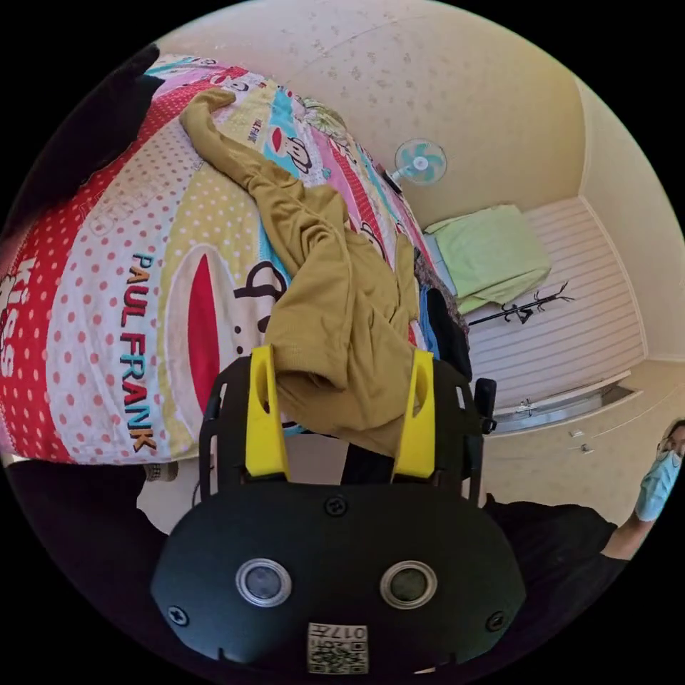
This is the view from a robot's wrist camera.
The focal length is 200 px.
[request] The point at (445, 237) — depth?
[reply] 172.0 cm
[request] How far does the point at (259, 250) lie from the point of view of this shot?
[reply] 20.5 cm
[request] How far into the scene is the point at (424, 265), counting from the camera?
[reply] 78.0 cm
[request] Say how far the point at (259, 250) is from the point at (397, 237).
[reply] 63.0 cm
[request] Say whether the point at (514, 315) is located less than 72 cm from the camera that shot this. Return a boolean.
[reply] false
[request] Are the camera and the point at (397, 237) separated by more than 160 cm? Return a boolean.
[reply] false
